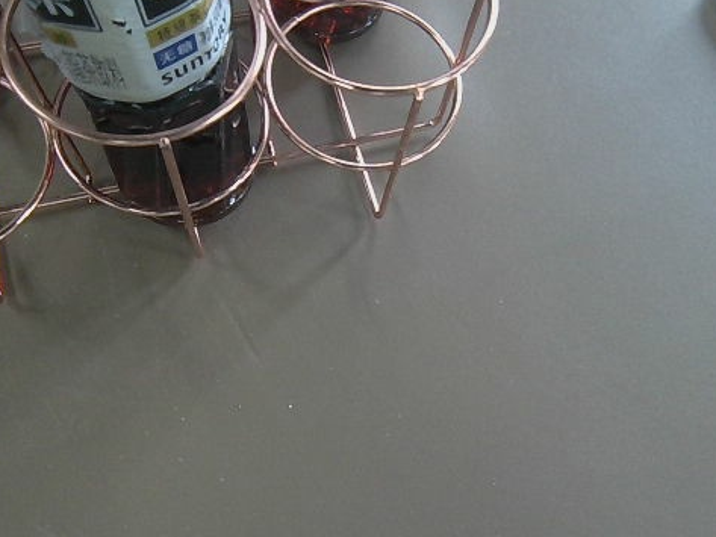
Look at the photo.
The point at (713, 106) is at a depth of 15.7 inches.
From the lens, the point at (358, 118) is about 14.5 inches away.
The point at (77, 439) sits 12.0 inches from the camera.
